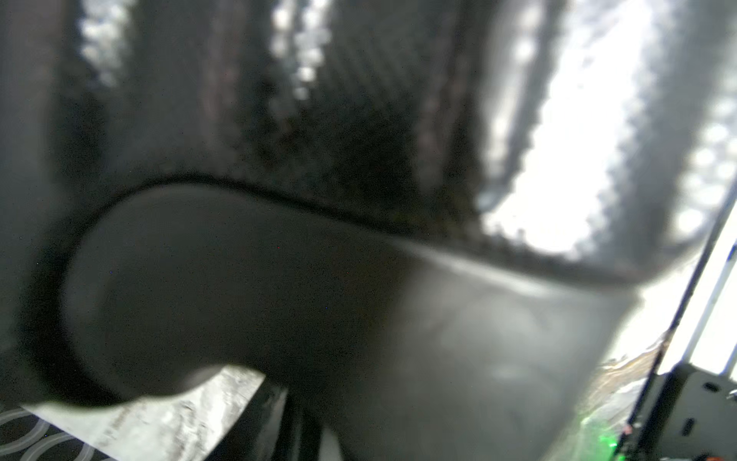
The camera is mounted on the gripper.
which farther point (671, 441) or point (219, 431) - Point (219, 431)
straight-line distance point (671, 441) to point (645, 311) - 0.10 m
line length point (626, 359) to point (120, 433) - 0.54 m
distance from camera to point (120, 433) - 0.31 m
